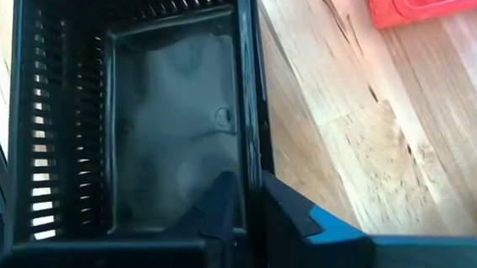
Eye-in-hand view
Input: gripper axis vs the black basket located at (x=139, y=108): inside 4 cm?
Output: Nope.
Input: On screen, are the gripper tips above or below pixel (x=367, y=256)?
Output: In the frame, the gripper tips are above pixel (x=367, y=256).
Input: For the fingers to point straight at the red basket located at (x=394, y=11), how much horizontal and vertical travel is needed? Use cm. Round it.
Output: Approximately 9 cm right and 7 cm up.
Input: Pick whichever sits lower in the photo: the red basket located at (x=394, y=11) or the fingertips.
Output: In the photo, the fingertips appear lower than the red basket located at (x=394, y=11).
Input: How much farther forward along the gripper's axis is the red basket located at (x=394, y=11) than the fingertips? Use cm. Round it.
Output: The red basket located at (x=394, y=11) is 7 cm ahead.
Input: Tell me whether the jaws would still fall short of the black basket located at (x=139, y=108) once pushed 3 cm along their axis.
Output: Yep.
